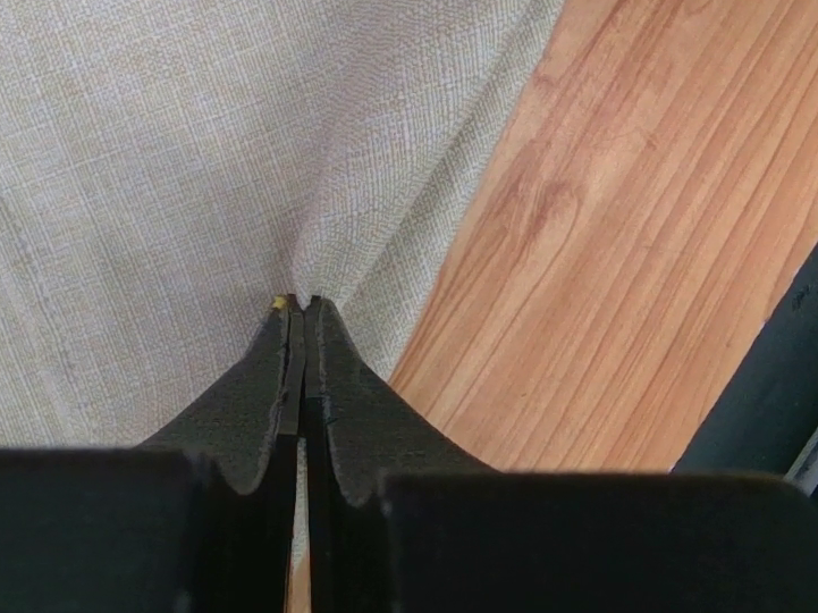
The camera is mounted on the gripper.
Estimate how far the cloth at 0,117 sits to the left or right of the gripper tips. In millimeters, please. Use signs: + is left.
=> 68
In the direction the gripper is pointing, how far off is the cloth at 0,117, in millimeters?
=> 41
